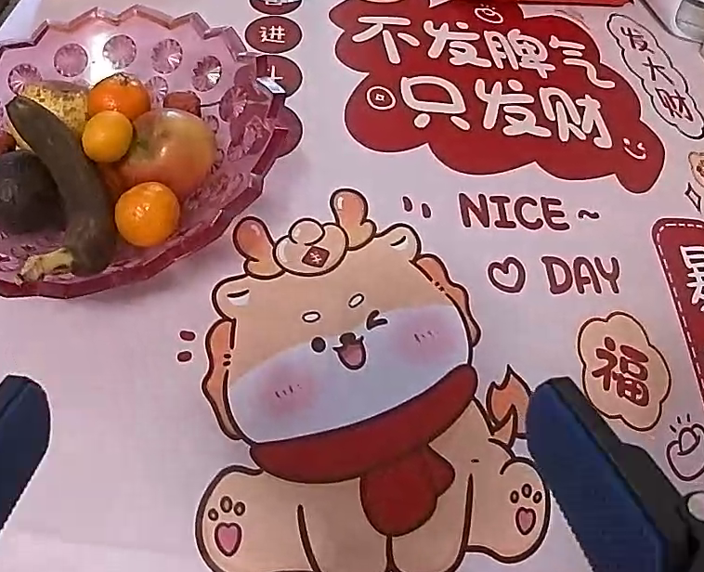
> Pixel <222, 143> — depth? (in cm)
39.4 centimetres
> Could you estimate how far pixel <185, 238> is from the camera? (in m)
0.311 metres
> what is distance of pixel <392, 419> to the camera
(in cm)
34.2 centimetres
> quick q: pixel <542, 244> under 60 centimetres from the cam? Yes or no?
yes
